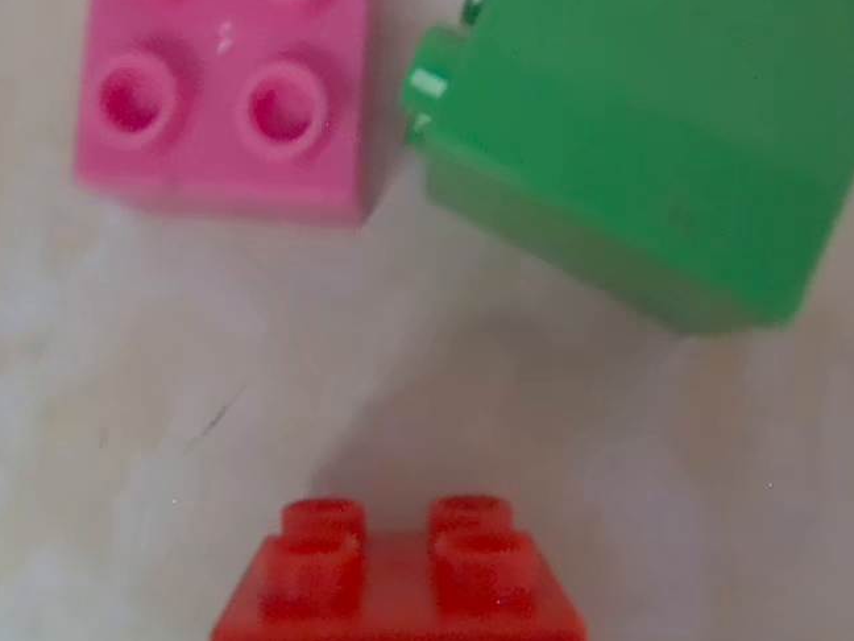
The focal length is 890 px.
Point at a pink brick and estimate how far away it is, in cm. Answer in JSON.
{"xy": [220, 110], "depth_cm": 9.9}
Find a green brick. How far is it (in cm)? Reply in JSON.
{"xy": [651, 104], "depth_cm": 8.5}
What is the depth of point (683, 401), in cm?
11.3
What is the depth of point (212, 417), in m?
0.115
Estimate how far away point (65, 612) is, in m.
0.113
